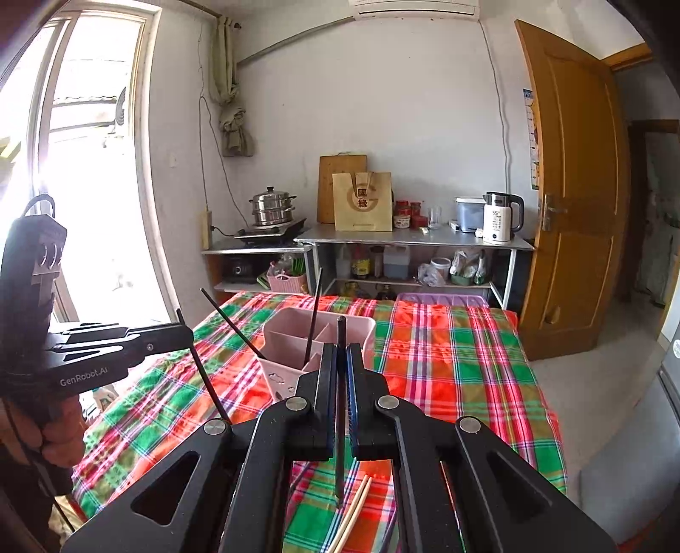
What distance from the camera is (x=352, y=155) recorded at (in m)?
1.46

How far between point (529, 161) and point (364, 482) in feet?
5.92

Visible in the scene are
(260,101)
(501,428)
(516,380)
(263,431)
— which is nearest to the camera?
(263,431)

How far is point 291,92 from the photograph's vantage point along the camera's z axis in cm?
139.0

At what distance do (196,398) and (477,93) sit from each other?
1.89 metres

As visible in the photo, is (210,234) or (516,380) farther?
(210,234)

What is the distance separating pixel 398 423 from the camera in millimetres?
67

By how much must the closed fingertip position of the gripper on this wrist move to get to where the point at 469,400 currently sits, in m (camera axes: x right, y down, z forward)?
(0.207, 0.144, 0.217)

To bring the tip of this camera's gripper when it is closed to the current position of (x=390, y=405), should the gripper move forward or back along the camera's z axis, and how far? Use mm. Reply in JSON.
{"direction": "back", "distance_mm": 55}

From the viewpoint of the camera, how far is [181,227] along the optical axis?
1284 mm

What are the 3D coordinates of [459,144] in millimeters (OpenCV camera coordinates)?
(729, -845, 1280)

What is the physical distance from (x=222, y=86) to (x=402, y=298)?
5.874ft

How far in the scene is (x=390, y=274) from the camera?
1.57 metres

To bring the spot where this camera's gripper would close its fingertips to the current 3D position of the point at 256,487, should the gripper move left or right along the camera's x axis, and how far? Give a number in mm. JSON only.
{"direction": "left", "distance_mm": 19}

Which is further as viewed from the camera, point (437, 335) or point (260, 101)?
point (260, 101)

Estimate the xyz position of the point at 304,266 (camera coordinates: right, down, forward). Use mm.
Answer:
(-183, -104, 1410)

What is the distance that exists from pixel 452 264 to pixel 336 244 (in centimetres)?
71.1

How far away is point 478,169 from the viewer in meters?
1.30

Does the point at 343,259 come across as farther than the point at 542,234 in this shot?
Yes

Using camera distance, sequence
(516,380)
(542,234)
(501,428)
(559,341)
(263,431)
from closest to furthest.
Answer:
(263,431)
(501,428)
(516,380)
(542,234)
(559,341)

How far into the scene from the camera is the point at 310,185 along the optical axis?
1.64 metres

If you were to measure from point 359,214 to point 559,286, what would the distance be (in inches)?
46.99

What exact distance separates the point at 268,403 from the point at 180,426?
0.16m

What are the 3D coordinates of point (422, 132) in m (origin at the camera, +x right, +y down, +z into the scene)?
(0.508, -0.921, 1.318)

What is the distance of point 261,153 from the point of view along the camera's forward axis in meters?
1.61

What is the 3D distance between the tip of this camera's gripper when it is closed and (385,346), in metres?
0.39

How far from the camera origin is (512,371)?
0.38 m
